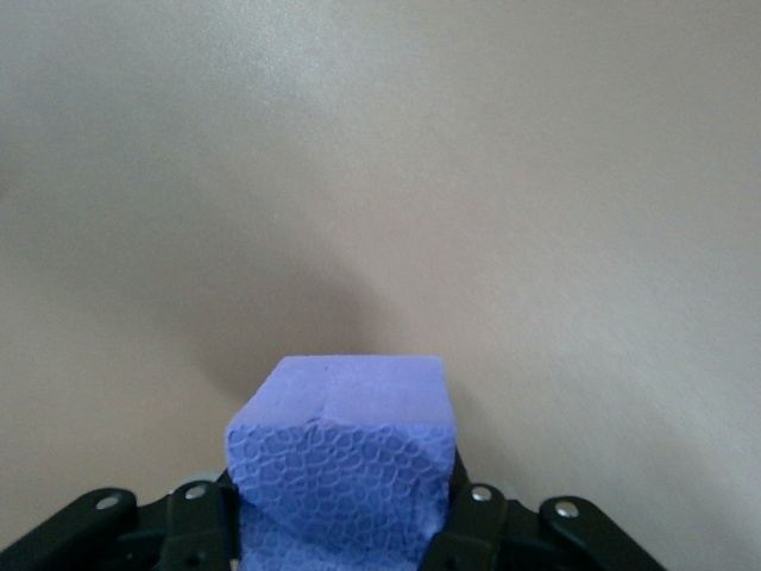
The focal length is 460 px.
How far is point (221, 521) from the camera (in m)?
0.099
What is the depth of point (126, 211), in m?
0.222
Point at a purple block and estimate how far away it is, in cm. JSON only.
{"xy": [341, 443], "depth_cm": 11.2}
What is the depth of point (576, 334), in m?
0.219
